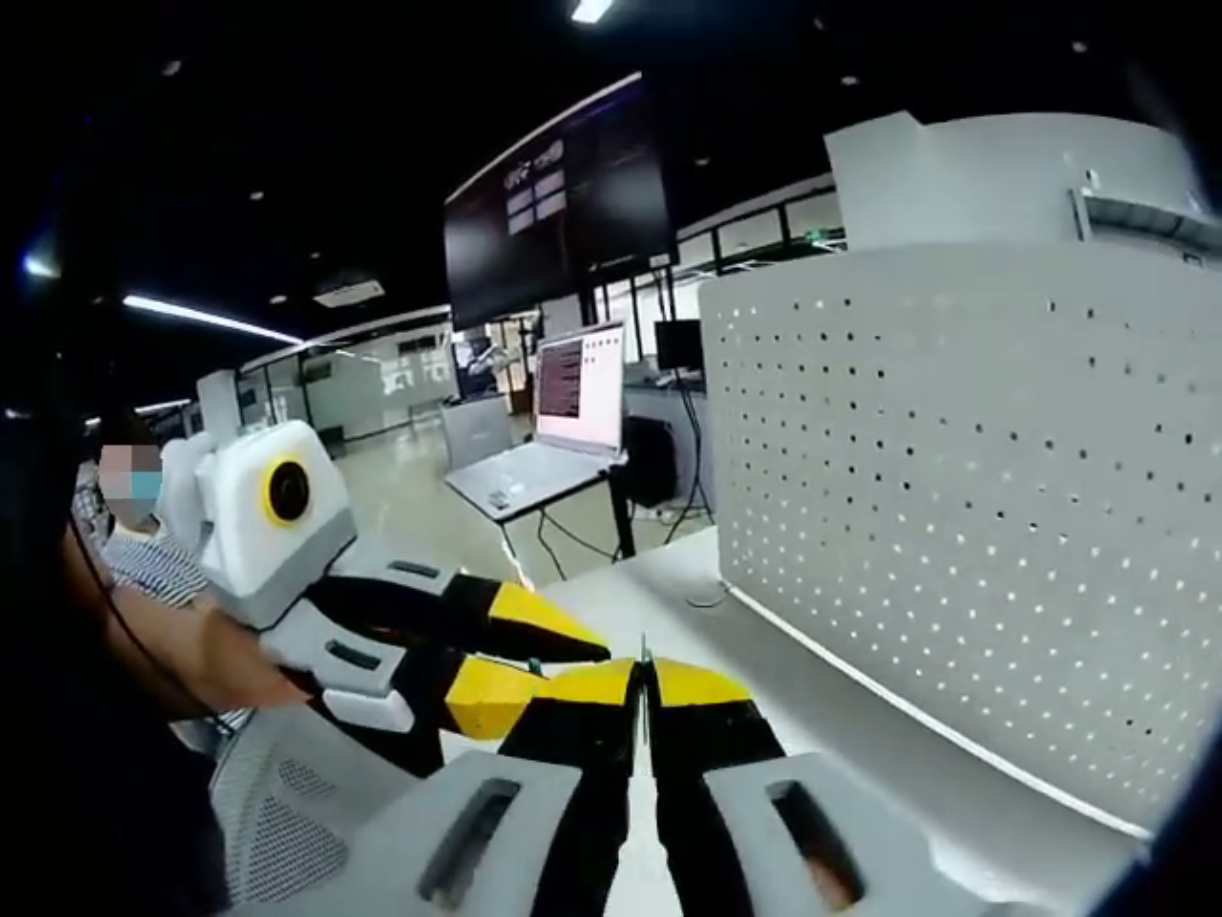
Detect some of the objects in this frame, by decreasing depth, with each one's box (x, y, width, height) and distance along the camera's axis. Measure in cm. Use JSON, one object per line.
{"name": "black computer monitor", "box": [655, 319, 50, 52], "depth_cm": 277.8}
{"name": "open laptop", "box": [445, 323, 179, 199], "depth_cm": 79.3}
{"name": "small laptop table", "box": [445, 460, 191, 100], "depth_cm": 74.1}
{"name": "large black display screen", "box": [445, 78, 229, 251], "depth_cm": 52.4}

